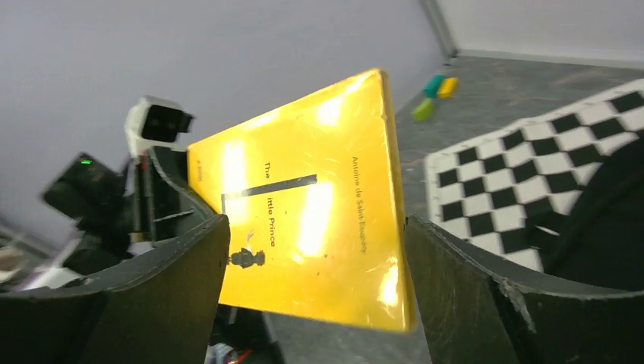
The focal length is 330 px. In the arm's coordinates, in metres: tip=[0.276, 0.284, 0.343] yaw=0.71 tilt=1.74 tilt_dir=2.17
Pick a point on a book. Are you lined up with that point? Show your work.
Book: at (304, 220)
Spot straight below the gripper: (374, 281)
Error right in the image ≈ -0.034 m
Error up in the image ≈ 0.046 m
Image right, in the arm's axes = (cos(yaw), sin(yaw)) = (cos(0.71), sin(0.71)) = (0.758, 0.652)
Image up, in the arm's axes = (-sin(yaw), cos(yaw)) = (-0.652, 0.758)
Move = error right · image right + error up · image up = -0.034 · (0.758, 0.652) + 0.046 · (-0.652, 0.758) = (-0.056, 0.013) m
New position = tip + move = (0.276, 0.284) + (-0.056, 0.013) = (0.220, 0.297) m
Distance to move = √((-0.056)² + 0.013²) = 0.057 m
Lined up (within 0.02 m)? 0.057 ≥ 0.02, so no
